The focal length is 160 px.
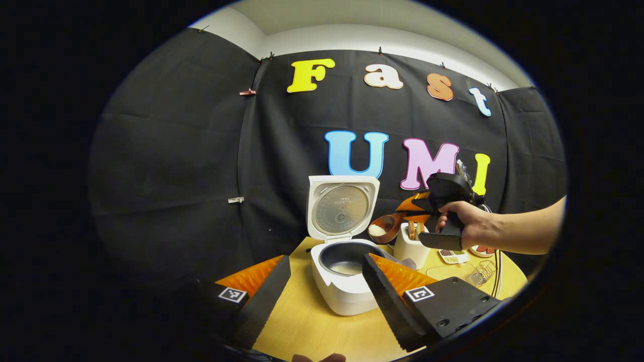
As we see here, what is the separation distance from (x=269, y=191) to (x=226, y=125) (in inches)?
19.72

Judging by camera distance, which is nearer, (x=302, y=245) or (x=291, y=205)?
(x=302, y=245)

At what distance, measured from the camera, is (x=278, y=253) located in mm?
965

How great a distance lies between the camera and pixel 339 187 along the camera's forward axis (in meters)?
0.47

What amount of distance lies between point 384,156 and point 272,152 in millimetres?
601

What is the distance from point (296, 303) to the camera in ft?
1.16

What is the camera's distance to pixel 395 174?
770 mm

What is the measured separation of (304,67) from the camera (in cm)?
74.7

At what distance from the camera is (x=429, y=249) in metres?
0.48

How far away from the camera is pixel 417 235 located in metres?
0.52

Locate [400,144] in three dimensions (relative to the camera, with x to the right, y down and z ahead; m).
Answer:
(0.397, -0.243, 0.744)

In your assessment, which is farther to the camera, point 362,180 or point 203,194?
point 203,194

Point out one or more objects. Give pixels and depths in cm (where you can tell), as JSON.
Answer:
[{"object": "table", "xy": [312, 327]}, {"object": "wooden spoon", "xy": [386, 227]}, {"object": "open rice cooker", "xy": [342, 281], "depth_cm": 29.9}]

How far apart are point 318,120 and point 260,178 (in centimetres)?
48.9

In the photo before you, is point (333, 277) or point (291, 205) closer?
point (333, 277)

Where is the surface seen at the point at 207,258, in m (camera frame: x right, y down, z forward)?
(-0.619, 0.440, 0.597)

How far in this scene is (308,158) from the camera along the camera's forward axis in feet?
2.74

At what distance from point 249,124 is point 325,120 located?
1.498 feet
